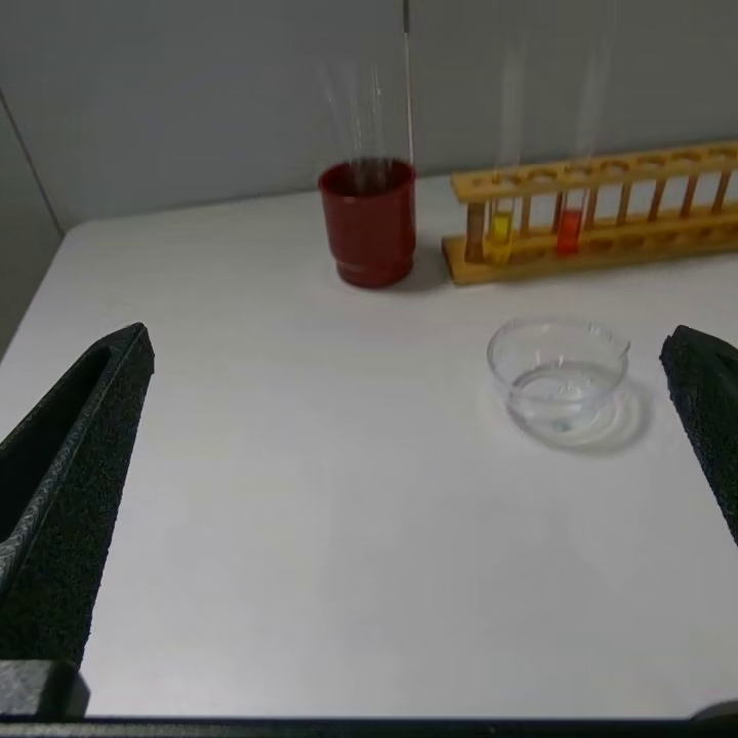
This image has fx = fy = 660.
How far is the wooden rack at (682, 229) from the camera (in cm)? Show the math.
Physical span ≈ 9.1 cm
Edges: (703, 145), (716, 251)
Apparent span = √((716 - 703)² + (251 - 145)²) = 107 px
Distance from the camera = focal length × physical span / apparent span = 660 × 9.1 / 107 = 56.1 cm
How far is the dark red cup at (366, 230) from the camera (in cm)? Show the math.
Physical span ≈ 10.9 cm
Edges: (366, 161), (366, 287)
Apparent span = 287 - 161 = 126 px
Distance from the camera = focal length × physical span / apparent span = 660 × 10.9 / 126 = 57.1 cm
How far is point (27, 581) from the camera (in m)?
0.075
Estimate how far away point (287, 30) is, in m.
0.634
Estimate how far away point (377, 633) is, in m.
0.341
